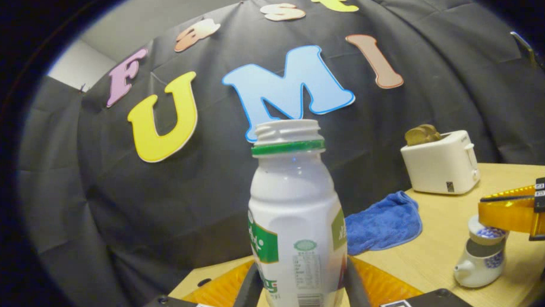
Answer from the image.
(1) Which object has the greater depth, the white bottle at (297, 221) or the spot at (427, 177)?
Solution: the spot at (427, 177)
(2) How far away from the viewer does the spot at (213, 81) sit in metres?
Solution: 0.654 m
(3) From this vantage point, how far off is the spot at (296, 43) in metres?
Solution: 0.654 m
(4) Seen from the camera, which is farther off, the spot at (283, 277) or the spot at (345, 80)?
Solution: the spot at (345, 80)
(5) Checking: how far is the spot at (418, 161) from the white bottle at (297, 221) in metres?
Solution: 0.552 m
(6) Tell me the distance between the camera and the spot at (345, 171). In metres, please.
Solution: 0.545 m
